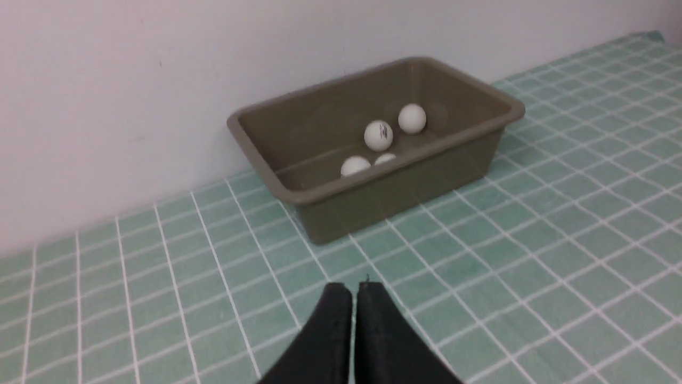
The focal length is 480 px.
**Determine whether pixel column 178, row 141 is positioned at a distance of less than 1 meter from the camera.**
Yes

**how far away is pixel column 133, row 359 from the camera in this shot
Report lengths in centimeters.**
43.8 centimeters

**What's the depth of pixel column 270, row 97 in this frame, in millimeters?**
621 millimeters

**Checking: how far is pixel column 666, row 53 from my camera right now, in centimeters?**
83.6 centimeters

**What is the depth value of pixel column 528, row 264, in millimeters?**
475 millimeters

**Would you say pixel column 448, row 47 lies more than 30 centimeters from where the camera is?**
Yes

